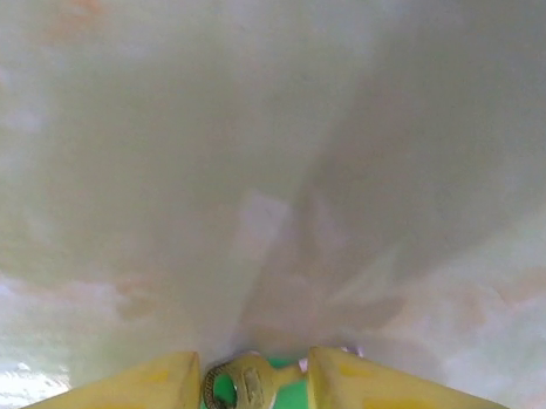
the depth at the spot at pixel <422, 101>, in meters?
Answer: Approx. 0.099m
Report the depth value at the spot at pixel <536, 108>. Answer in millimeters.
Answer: Approx. 105mm
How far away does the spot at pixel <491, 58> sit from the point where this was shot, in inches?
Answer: Approx. 4.0in
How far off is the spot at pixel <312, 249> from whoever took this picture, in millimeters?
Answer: Approx. 100mm
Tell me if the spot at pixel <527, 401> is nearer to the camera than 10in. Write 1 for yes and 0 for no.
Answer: 1
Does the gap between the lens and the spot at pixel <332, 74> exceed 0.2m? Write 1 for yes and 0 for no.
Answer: 0
